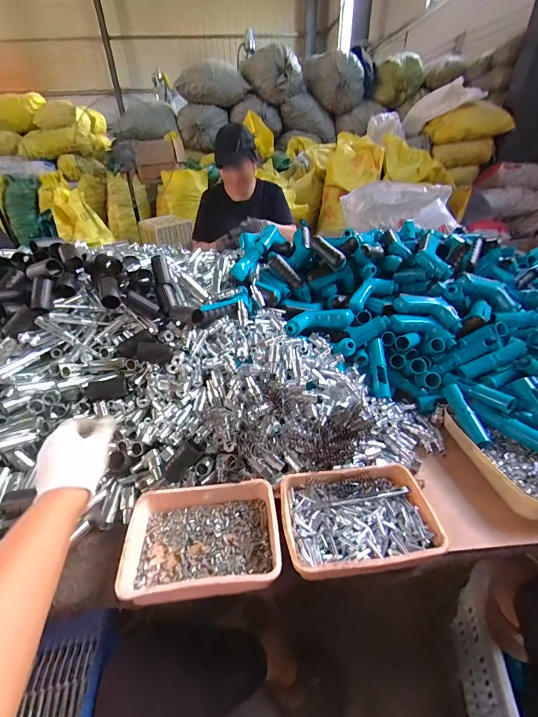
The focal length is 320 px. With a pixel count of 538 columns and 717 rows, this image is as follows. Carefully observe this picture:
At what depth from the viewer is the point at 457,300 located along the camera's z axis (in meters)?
0.697

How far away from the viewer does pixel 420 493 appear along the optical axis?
46.9 cm

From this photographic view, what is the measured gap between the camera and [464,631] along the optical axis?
28.48 inches

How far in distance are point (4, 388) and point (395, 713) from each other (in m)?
1.128

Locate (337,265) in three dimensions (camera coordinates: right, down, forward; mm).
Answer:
(150, -202, 698)

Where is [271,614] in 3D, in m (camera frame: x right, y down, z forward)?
(0.006, 0.631, 0.787)

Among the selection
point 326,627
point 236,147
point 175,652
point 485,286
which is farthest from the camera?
point 236,147

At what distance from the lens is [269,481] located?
49.9 centimetres

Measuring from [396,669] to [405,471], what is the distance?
2.289 feet

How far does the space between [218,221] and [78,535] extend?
1562mm

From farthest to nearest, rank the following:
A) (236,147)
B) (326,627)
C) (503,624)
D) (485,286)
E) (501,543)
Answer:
(236,147)
(326,627)
(485,286)
(503,624)
(501,543)

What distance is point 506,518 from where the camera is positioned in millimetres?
492

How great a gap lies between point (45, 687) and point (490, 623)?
784mm

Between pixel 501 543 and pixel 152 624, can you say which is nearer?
pixel 501 543

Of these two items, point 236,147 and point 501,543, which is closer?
point 501,543

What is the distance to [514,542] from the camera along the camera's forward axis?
44.3 centimetres

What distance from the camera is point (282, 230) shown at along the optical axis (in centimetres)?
147.1

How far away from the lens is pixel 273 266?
748 millimetres

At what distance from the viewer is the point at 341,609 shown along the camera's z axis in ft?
2.925

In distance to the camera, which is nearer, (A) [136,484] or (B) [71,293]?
(A) [136,484]

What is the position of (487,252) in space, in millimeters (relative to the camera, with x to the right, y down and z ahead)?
(555, -270, 811)

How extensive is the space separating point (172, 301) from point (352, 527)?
1.667ft

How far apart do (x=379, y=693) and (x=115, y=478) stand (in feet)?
2.824
